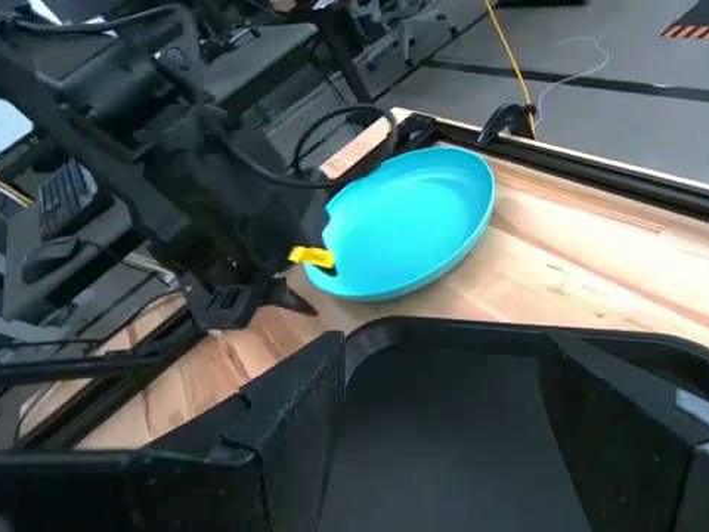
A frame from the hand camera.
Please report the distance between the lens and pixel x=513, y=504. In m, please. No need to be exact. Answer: 0.33 m
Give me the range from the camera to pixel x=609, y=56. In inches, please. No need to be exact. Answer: 94 in
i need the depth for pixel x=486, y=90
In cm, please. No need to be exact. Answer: 277 cm
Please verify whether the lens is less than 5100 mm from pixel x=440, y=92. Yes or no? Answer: Yes
